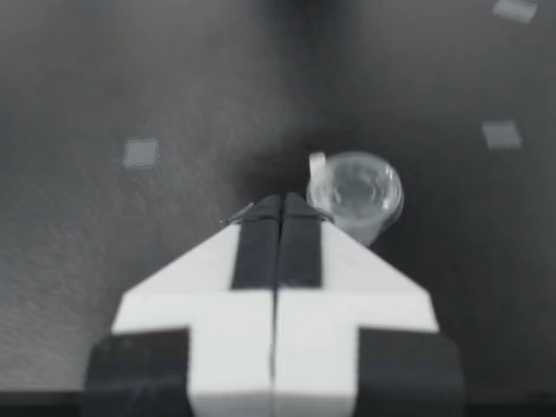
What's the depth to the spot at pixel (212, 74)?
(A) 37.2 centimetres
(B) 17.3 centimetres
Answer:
A
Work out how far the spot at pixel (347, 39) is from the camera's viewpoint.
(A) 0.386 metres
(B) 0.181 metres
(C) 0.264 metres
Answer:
A
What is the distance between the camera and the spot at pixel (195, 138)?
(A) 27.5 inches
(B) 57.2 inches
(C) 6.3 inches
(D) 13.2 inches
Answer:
D
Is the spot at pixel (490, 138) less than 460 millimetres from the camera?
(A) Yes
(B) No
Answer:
A
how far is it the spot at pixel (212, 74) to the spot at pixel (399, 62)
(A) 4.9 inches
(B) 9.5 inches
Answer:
A
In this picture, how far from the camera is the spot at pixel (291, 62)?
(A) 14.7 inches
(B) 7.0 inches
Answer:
A
